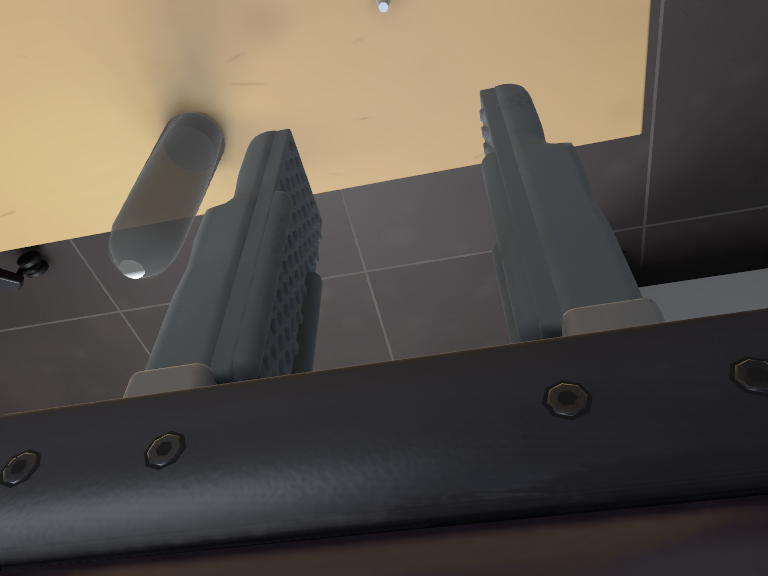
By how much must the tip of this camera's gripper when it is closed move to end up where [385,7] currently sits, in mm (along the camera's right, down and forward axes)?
(-2, -89, 112)

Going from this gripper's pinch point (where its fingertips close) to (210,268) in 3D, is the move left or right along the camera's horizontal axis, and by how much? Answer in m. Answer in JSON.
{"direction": "left", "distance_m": 0.033}

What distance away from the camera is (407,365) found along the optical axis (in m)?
0.069

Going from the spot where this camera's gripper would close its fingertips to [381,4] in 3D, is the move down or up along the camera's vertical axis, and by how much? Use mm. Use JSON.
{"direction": "up", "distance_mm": 89}

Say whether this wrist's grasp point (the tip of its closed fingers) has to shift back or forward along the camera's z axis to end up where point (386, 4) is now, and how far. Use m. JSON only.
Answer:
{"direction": "forward", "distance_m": 0.111}

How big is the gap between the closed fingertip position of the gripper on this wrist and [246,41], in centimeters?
18.4

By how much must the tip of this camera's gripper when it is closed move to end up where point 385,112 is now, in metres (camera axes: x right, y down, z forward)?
(-0.002, -0.060, 0.170)

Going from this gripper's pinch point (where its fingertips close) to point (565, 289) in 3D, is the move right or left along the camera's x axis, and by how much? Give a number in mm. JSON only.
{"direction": "right", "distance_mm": 23}

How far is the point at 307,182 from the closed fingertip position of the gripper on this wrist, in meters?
0.022

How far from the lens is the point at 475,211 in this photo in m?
1.264

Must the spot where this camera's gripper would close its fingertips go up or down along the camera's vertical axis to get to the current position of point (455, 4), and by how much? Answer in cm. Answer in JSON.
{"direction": "up", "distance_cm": 10.0}

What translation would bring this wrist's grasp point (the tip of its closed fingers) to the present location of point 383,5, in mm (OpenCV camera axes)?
(-3, -89, 111)

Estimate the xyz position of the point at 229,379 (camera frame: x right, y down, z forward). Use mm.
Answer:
(-23, 13, 90)

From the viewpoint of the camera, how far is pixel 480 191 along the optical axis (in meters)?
1.232

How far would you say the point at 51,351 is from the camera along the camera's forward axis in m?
1.553

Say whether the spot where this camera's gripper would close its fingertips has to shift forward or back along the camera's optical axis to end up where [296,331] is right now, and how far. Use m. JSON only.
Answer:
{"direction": "back", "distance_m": 0.028}

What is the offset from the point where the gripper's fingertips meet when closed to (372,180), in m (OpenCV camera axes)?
(-0.009, -0.030, 0.198)
